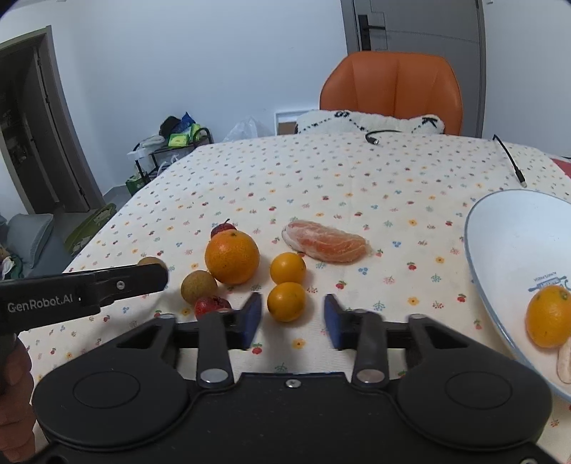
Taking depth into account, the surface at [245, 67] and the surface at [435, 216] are 1.64m apart.
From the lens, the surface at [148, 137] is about 1.84m away.
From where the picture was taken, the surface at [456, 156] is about 0.33m away.
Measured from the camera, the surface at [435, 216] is 0.23m away.
